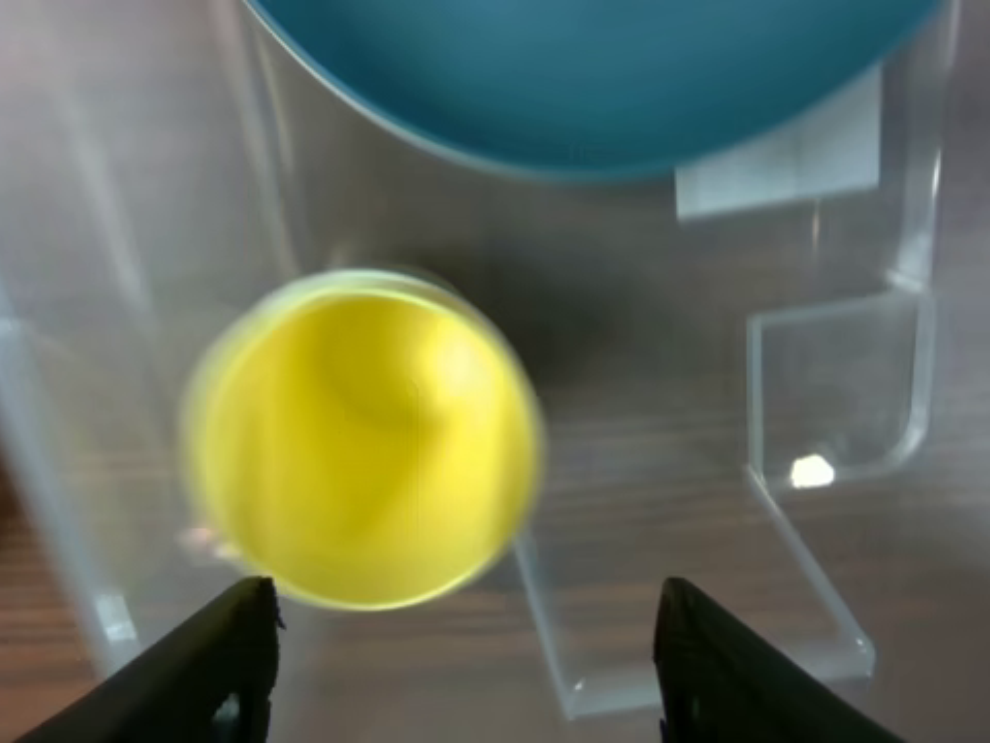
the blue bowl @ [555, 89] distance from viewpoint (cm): 21
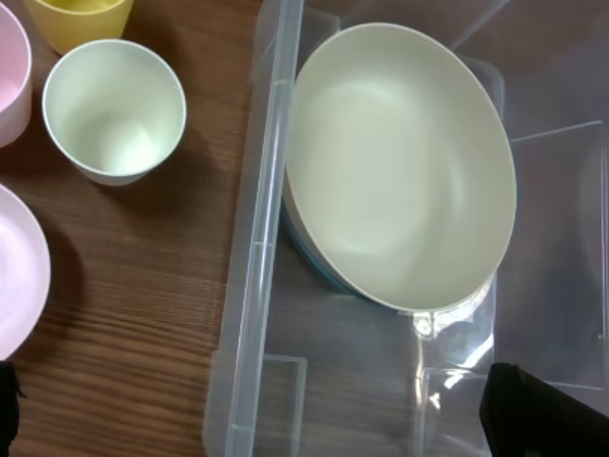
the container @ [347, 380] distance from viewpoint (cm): 37
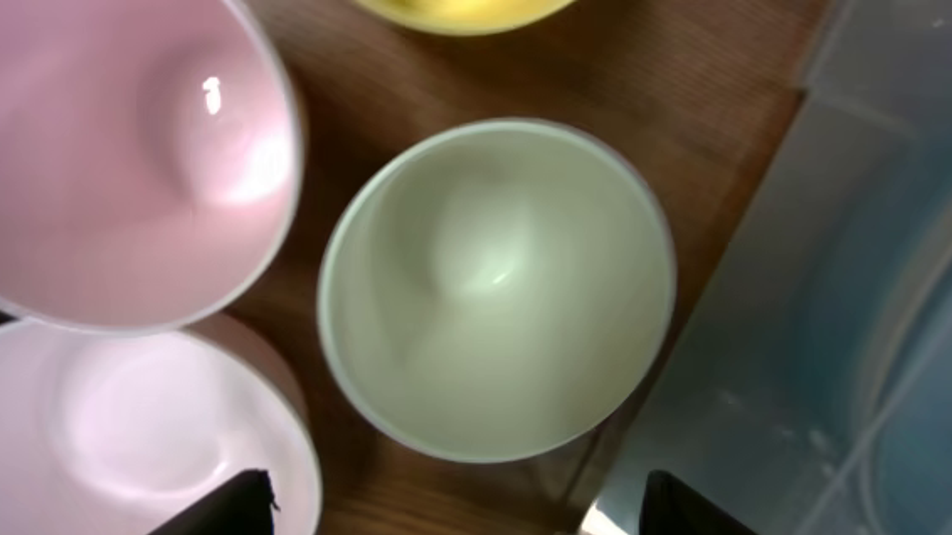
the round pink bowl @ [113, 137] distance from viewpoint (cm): 16
